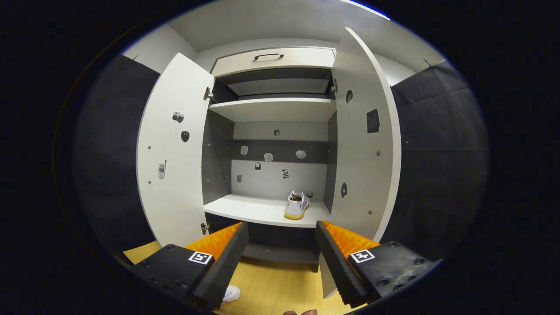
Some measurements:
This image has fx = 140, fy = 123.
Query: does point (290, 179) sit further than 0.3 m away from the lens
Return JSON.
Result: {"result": true}
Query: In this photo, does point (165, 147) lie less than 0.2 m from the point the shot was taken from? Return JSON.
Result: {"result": false}
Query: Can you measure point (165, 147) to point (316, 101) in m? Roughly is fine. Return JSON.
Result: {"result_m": 0.49}
